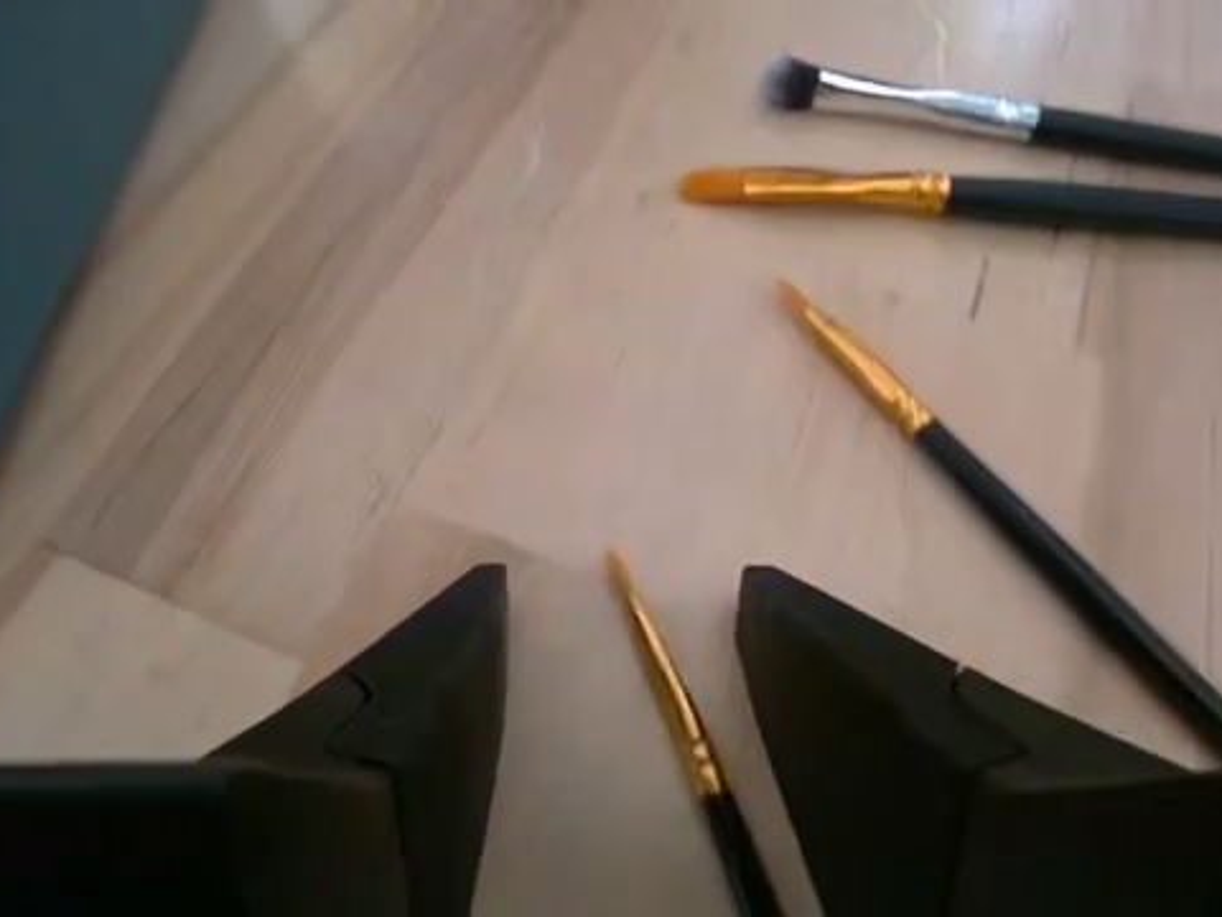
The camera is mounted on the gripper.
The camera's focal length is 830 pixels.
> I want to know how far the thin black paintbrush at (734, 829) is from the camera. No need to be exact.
10 cm
